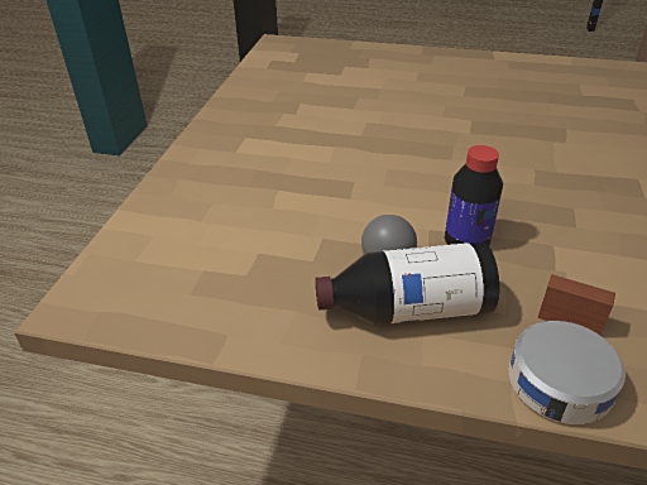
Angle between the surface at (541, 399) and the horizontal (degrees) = 90 degrees
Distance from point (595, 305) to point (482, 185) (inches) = 6.0 inches
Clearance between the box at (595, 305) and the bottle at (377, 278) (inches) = 1.8 inches
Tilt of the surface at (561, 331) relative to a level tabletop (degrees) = 0 degrees
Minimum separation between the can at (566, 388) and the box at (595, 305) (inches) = 1.0 inches
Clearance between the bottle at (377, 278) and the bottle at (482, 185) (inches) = 1.6 inches
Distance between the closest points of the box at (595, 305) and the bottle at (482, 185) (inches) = 3.5 inches
